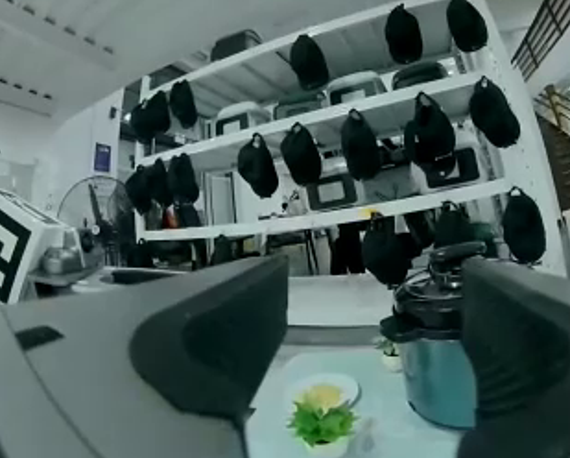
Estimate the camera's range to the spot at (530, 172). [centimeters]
70.9 centimeters
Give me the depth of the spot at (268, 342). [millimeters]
102 millimeters
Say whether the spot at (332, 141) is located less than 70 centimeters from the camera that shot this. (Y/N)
N
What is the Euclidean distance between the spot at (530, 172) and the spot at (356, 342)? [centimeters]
98.9 centimeters
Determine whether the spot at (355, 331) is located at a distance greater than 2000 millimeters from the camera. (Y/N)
N
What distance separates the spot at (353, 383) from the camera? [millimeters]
613 millimeters
